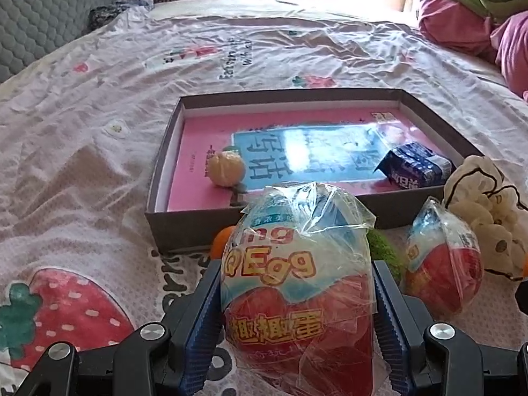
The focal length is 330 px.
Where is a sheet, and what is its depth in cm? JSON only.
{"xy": [65, 136], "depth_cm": 32.3}
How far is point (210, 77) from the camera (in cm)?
51.8
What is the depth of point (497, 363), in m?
0.066
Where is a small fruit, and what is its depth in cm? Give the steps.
Position in the image: (226, 167)
Endpoints: (205, 167), (245, 167)
Size in pixels = 245 − 205 = 40 px
Real size ≈ 3.4 cm
Depth = focal length × real size ÷ size in pixels = 330 × 3.4 ÷ 40 = 28.1 cm
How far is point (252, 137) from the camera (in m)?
0.365
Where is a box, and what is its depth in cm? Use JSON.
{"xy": [307, 147], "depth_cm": 34.9}
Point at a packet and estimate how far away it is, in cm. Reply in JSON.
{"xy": [414, 166], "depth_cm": 27.3}
